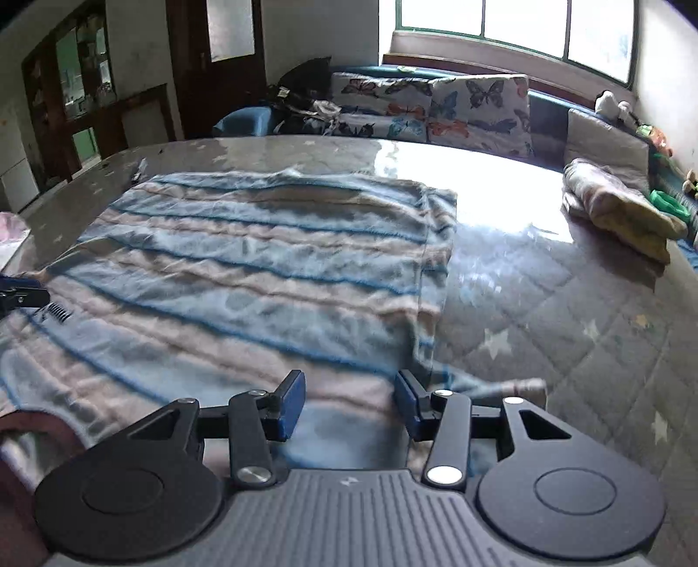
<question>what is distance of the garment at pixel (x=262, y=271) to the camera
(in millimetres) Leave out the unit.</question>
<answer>234</answer>
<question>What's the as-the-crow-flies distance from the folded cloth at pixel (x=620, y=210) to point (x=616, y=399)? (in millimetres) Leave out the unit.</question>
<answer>251</answer>
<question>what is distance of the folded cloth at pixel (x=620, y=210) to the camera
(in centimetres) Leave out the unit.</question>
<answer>26.4</answer>
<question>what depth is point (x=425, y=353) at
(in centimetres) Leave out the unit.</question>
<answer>17.5</answer>
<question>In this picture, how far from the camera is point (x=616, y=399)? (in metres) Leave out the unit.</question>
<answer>0.146</answer>
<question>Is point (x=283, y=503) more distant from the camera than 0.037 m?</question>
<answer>yes</answer>
